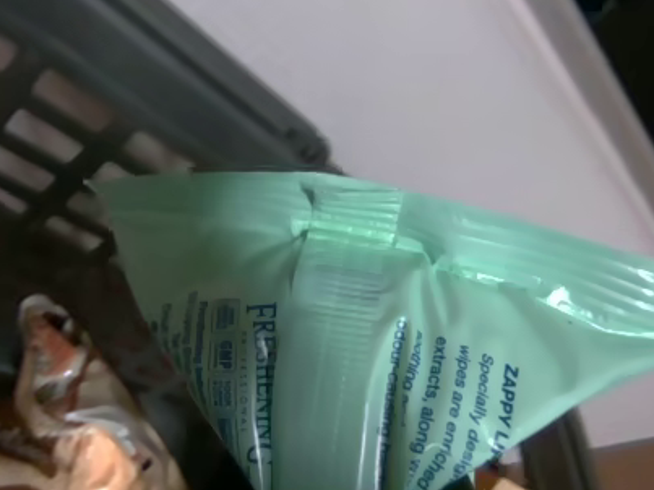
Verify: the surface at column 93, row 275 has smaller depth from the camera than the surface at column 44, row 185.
nope
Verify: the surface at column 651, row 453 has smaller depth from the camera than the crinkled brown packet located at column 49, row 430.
nope
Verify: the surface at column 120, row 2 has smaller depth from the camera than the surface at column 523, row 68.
yep
